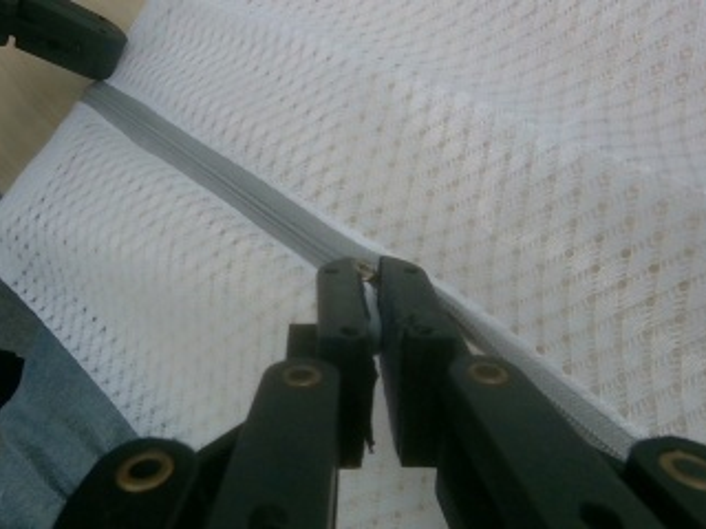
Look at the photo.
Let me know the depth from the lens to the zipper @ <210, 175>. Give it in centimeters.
Approximately 18.8 cm

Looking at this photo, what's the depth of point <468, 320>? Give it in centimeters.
Approximately 14.0 cm

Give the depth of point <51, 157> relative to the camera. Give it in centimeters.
Approximately 21.5 cm

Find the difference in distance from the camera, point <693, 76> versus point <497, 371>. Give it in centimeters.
Approximately 6.9 cm

